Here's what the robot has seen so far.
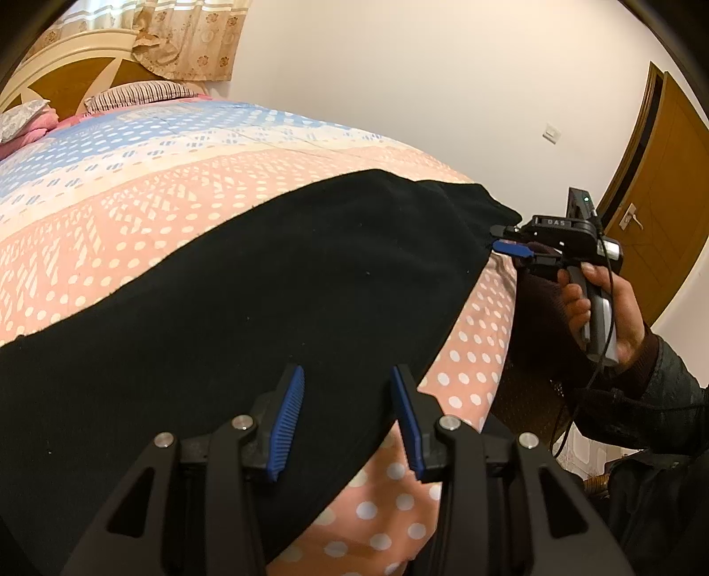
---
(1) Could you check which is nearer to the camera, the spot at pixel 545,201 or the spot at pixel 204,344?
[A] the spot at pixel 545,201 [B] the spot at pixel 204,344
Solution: B
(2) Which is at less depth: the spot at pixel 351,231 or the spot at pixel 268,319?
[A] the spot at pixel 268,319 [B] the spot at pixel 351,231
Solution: A
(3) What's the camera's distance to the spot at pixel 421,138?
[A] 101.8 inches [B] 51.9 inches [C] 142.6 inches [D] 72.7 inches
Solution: B
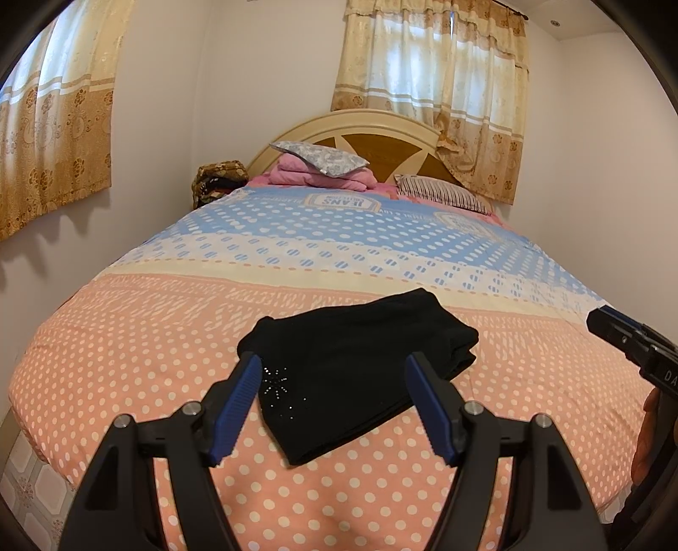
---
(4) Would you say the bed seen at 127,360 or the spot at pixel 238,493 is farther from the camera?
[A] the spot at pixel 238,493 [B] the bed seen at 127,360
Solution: B
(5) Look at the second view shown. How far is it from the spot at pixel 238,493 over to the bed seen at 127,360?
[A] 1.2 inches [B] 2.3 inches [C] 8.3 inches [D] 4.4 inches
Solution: C
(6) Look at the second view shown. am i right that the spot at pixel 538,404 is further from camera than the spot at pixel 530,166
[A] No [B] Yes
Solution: A
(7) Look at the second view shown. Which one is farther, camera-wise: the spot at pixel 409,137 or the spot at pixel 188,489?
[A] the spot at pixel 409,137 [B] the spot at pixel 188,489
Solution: A
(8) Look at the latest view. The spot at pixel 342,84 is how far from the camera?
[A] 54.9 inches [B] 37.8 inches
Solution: A
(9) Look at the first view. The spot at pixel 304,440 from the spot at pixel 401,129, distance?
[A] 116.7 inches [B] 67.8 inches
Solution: B
